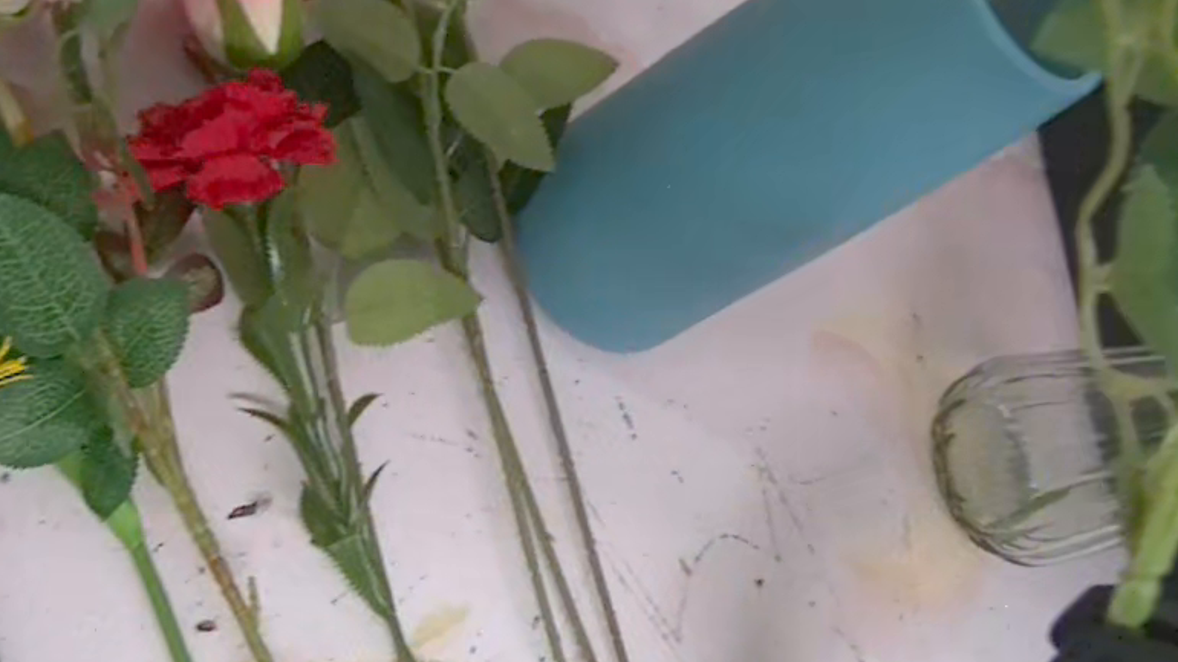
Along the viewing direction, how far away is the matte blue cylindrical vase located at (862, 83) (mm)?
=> 304 millimetres from the camera.
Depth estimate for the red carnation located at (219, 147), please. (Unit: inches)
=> Depth: 13.0 inches.
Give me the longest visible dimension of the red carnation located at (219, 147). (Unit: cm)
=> Best guess, 6.0 centimetres.
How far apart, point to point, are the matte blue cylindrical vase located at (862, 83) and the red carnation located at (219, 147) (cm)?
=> Estimated: 19.8 centimetres.
